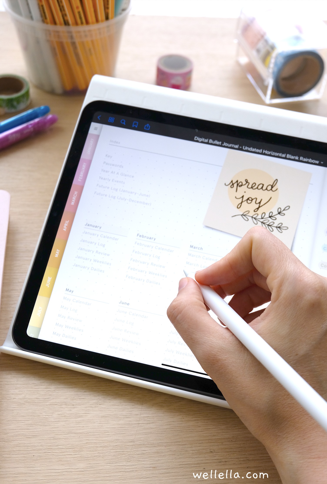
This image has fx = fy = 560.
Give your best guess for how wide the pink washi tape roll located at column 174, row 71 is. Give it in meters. 0.032 meters.
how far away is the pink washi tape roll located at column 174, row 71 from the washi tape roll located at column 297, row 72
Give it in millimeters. 114 millimeters.
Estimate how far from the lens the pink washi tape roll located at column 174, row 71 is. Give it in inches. 20.1 inches.
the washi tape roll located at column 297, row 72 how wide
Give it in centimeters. 5.1 centimeters.
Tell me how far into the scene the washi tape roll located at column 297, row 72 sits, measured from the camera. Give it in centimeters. 51.6 centimeters.
